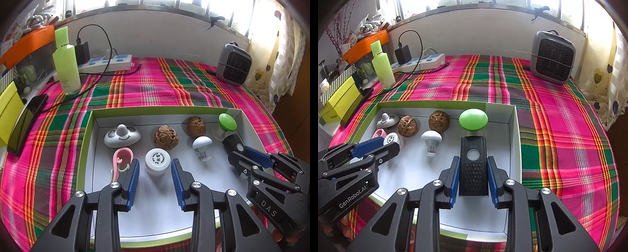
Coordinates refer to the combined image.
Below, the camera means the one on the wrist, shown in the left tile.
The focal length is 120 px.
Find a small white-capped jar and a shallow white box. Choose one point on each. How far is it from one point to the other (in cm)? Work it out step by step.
Small white-capped jar: pixel (158, 161), depth ≈ 12.0 cm
Shallow white box: pixel (91, 135), depth ≈ 12.9 cm
Offset across the image ≈ 8.3 cm
Depth offset = 12.9 - 12.0 = 0.9 cm
Straight-line distance = √(offset across the image² + depth offset²) = √(8.3² + 0.9²) = 8.3 cm
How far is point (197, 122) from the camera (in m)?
0.15
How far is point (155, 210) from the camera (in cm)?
10.5
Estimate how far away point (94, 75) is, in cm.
26.1
